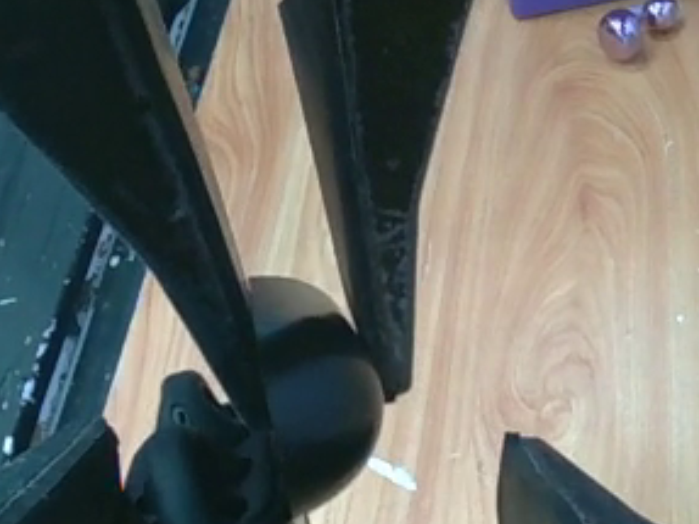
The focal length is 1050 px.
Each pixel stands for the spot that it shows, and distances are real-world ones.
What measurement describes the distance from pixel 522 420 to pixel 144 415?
0.137 metres

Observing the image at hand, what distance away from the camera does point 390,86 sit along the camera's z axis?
0.343 feet

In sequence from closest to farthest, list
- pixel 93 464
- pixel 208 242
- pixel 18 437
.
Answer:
pixel 208 242 → pixel 93 464 → pixel 18 437

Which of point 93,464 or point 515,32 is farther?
point 515,32

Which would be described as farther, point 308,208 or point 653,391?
point 308,208

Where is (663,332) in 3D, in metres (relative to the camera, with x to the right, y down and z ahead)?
(0.095, 0.022, 0.314)

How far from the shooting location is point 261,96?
0.451 meters

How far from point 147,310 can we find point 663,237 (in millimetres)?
192

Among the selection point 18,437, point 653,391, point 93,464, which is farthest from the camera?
point 18,437

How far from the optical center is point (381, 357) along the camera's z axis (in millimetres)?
131

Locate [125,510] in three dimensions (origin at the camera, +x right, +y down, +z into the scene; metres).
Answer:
(-0.027, 0.031, 0.127)

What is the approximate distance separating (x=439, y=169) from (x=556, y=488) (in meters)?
0.281

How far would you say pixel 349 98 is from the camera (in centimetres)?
10.5

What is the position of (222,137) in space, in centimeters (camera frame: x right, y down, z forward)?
(-5.3, -5.2, 44.6)

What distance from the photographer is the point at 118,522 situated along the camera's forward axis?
126 mm

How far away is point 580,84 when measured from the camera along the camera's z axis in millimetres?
387

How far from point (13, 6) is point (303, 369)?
0.173 ft

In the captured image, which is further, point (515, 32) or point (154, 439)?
point (515, 32)

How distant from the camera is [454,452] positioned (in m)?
0.316

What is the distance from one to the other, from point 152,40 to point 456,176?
0.963ft

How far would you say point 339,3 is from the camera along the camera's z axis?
96mm

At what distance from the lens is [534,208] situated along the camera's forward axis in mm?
361
